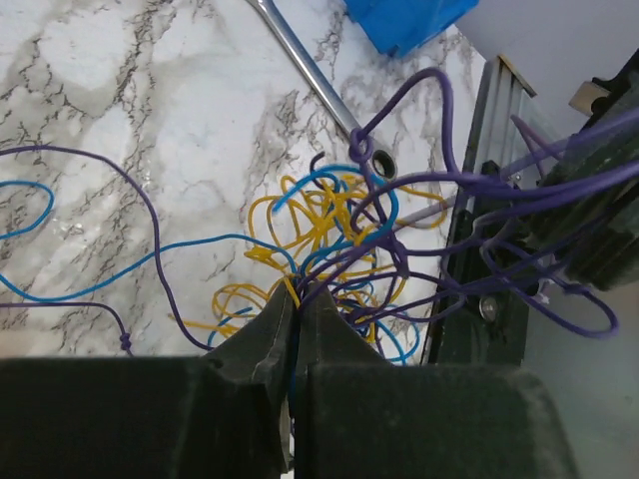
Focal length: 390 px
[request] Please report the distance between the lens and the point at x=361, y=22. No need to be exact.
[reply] Approximately 40 cm.
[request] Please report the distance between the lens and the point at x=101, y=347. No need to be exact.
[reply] Approximately 21 cm.
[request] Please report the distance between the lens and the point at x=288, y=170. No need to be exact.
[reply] Approximately 31 cm.
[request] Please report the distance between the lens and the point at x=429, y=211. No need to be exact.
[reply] Approximately 38 cm.
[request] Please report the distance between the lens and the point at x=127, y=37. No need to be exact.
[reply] Approximately 26 cm.
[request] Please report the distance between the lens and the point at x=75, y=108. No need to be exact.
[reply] Approximately 23 cm.
